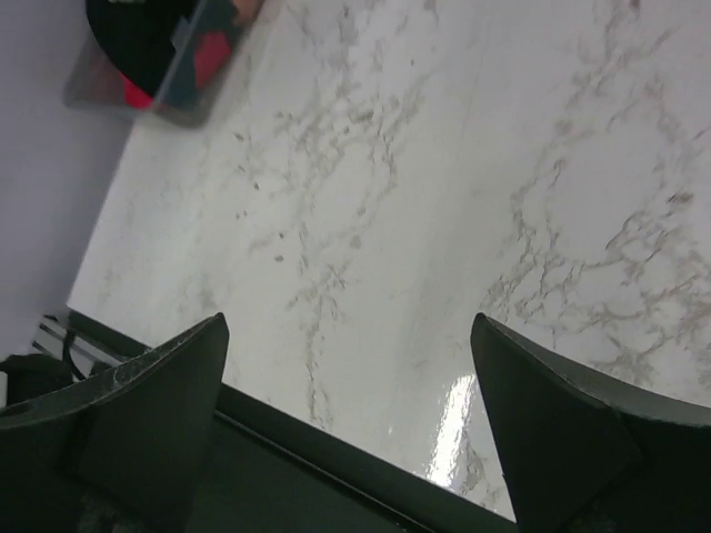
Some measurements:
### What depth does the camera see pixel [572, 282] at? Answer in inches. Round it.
About 12 in

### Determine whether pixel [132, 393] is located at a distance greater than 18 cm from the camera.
No

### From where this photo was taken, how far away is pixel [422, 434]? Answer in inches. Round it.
About 13 in

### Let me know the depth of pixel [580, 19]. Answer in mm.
About 344 mm

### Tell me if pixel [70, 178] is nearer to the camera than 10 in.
No

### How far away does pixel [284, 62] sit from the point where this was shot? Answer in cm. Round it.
About 54 cm

